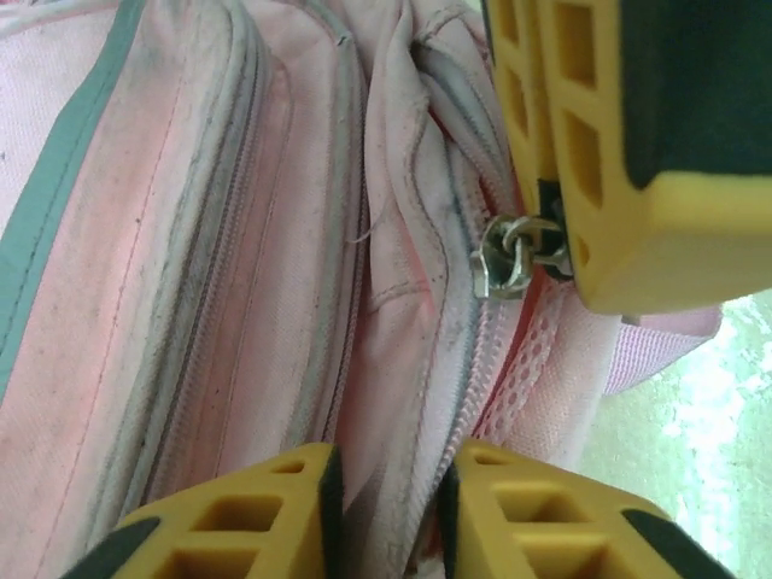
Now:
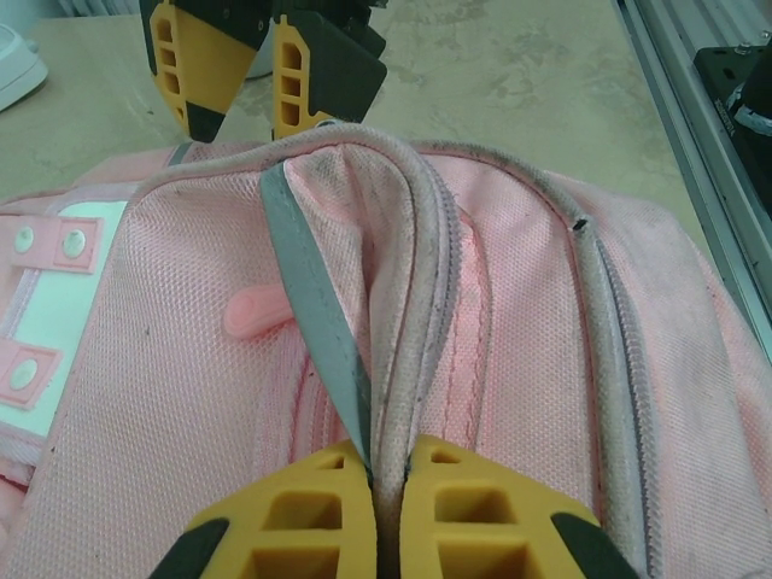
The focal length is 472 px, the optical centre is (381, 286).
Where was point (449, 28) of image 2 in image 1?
out of view
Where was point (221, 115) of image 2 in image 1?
out of view
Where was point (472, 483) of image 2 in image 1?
on the gripper
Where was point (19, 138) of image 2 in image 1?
out of view
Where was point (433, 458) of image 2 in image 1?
on the gripper
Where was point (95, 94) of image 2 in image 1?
out of view
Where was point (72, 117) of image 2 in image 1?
out of view
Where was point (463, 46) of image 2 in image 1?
out of view
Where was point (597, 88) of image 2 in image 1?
out of view
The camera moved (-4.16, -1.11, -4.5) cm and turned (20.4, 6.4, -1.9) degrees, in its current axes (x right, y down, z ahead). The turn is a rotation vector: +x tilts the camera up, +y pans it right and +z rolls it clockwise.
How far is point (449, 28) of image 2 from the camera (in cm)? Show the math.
Same point in image 1: out of view, so can't triangulate
Estimated depth ≈ 49.6 cm
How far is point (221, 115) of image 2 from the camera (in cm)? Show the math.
Same point in image 1: out of view, so can't triangulate
Estimated depth ≈ 25.7 cm
